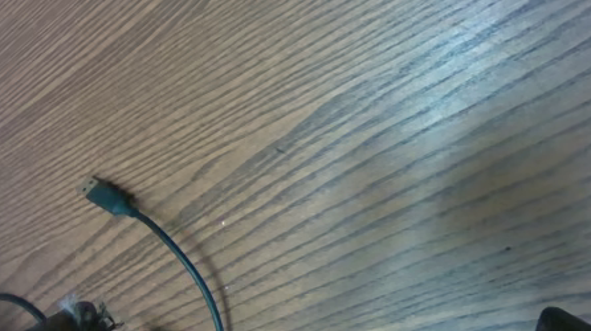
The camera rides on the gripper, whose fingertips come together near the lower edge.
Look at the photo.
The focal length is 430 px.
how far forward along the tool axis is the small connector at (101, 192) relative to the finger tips about 6.7 in
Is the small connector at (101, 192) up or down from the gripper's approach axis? down
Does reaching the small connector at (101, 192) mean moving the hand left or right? left
